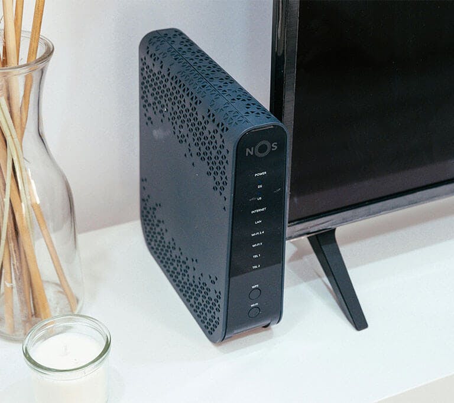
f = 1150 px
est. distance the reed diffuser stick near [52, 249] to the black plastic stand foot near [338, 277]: 244 mm.
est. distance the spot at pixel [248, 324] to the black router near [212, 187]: 124 mm.
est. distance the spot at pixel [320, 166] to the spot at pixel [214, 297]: 139 mm.
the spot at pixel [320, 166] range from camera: 949 mm.
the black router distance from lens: 883 mm.
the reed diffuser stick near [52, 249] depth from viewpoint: 939 mm.
